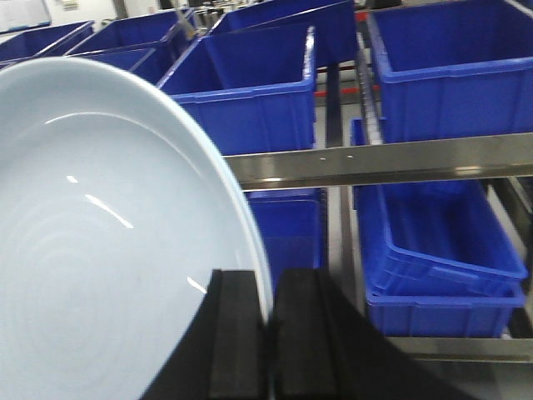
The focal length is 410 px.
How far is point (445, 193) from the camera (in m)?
1.324
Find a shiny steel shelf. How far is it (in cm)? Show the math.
Position in the image: (400, 159)
Endpoints: (378, 145), (381, 183)
Span in pixels = sqrt((381 - 378)**2 + (183 - 145)**2) = 38 px
True span ~ 8.4 cm
Distance = focal length * true span / span in pixels = 410 * 8.4 / 38 = 90.6 cm
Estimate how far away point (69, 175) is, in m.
0.172
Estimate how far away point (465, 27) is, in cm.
114.4
